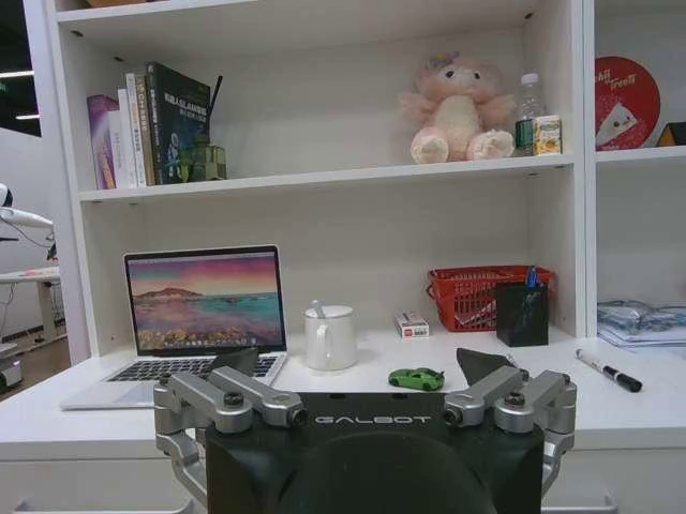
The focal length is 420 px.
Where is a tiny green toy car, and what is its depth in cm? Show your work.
Location: (424, 379)
Opposite edges: (390, 374), (443, 381)
Span in pixels = sqrt((443 - 390)^2 + (381 - 374)^2) = 53 px
Actual span ≈ 8.0 cm
Distance = focal length * actual span / span in pixels = 420 * 8.0 / 53 = 63.4 cm
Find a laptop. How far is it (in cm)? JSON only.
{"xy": [204, 304], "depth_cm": 79.5}
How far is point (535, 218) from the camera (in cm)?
96.2
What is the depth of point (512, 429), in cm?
11.8
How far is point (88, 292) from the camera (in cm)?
86.4
